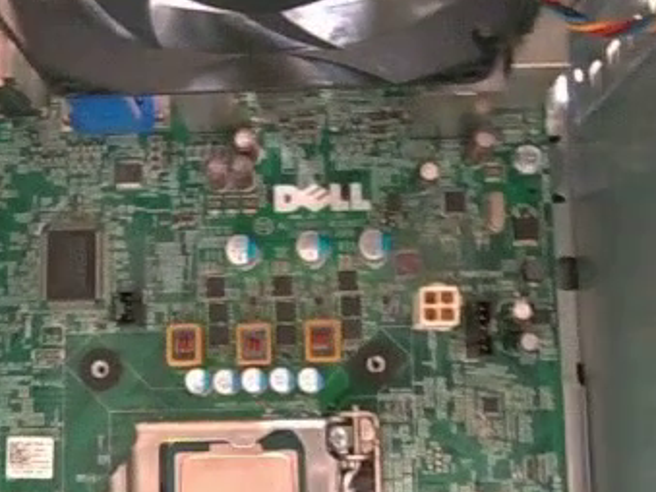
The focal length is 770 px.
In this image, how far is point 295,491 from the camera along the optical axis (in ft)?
0.64

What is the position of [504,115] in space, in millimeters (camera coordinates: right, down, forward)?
(48, -35, 223)

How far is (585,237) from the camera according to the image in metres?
0.22

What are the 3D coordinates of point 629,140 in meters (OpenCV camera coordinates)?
(0.072, -0.025, 0.196)

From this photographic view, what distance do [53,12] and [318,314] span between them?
0.10 meters

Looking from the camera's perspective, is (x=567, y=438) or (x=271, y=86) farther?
(x=567, y=438)

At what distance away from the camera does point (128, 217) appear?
0.21 m

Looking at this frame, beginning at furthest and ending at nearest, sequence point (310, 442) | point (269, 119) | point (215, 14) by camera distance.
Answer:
point (269, 119), point (310, 442), point (215, 14)

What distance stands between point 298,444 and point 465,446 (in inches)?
1.75

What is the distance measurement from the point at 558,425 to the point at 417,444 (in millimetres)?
38

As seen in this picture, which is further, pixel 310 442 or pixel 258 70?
pixel 310 442

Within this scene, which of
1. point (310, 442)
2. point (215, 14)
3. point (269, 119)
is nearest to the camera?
point (215, 14)

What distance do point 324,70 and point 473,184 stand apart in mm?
69

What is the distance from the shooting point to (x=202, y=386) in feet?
0.65

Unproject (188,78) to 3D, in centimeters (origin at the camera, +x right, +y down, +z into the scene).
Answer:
(-3.0, -3.5, 16.4)

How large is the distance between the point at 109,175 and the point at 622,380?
0.15 m

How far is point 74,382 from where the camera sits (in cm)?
20.3

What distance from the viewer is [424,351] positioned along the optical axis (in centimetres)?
20.9

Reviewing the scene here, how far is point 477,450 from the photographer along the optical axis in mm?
204

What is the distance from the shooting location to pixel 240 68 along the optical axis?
0.17m

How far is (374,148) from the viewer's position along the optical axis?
0.22 meters

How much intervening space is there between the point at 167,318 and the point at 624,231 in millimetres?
119

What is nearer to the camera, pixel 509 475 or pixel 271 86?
pixel 271 86
